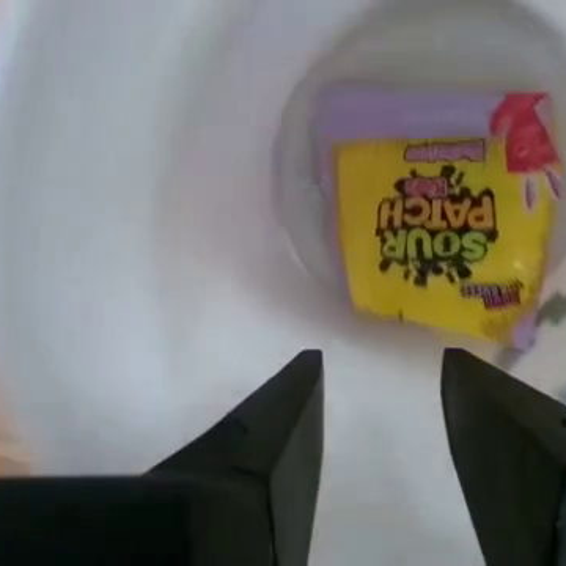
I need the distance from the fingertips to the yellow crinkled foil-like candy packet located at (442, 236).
6.4 cm
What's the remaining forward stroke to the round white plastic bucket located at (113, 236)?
9.0 cm
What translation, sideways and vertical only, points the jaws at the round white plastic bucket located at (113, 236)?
9.7 cm to the left; 0.5 cm up
